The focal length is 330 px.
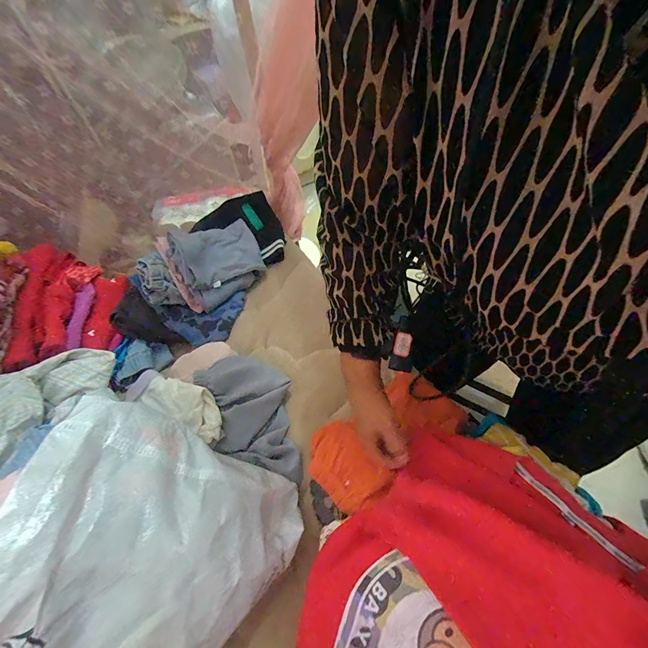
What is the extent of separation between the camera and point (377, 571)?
1.244ft

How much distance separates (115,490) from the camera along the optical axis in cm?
35.9

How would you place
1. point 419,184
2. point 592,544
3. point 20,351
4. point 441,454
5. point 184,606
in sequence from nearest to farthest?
point 419,184 < point 592,544 < point 184,606 < point 441,454 < point 20,351

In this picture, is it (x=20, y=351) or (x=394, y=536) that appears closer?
(x=394, y=536)

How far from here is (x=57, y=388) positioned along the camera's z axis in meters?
0.56

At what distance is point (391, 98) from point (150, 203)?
1.00 metres

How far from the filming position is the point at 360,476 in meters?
0.47

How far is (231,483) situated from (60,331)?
530 millimetres

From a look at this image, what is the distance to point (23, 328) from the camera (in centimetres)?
63.6

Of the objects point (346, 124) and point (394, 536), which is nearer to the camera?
point (346, 124)

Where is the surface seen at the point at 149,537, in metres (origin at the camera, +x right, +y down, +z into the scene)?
(-0.184, 0.226, 0.348)

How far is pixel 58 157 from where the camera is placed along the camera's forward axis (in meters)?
0.73

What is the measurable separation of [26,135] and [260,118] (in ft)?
1.54

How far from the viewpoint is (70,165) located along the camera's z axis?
0.77m

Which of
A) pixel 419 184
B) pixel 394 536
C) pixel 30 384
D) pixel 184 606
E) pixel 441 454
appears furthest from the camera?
pixel 30 384

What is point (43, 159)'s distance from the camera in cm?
71.3

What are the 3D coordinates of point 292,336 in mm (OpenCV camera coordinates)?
(-69, 28, 714)

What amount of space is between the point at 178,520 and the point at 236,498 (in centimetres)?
7.4

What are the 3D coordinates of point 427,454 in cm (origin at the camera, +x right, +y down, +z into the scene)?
(14.4, 18.3, 46.2)

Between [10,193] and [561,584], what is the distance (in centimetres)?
113.5

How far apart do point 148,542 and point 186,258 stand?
21.77 inches

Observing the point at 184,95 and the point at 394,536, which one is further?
the point at 184,95

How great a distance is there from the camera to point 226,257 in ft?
2.53
